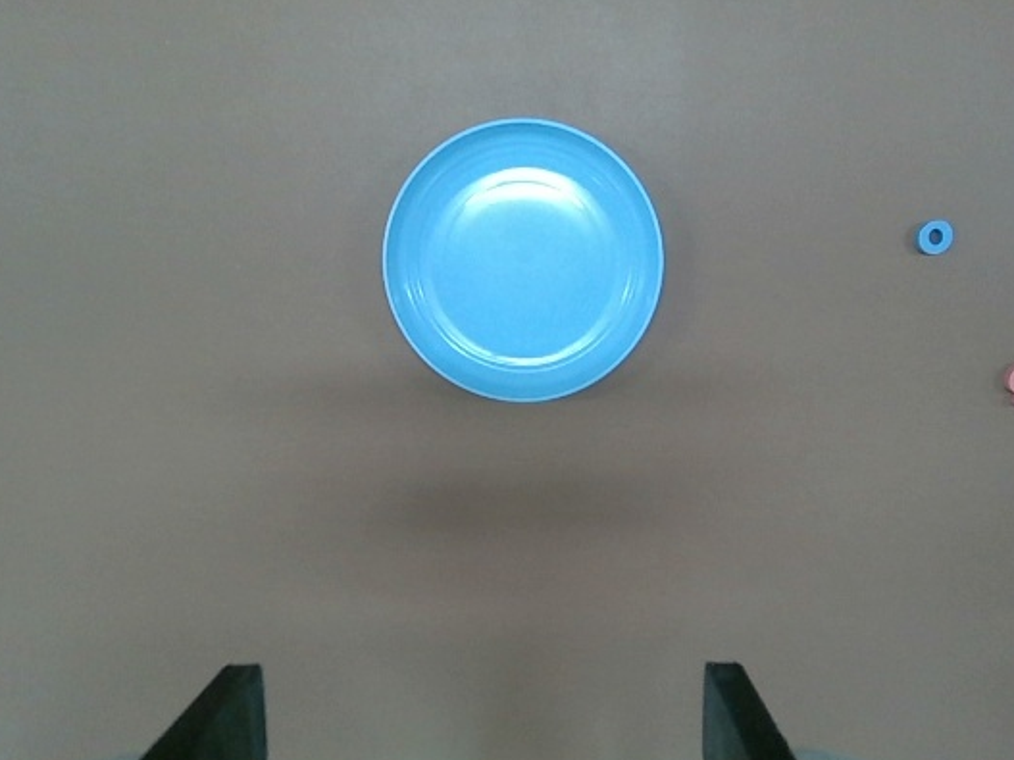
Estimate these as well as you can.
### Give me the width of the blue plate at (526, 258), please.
Around 19.8cm, I'd say.

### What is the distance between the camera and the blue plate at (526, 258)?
54.4cm from the camera.

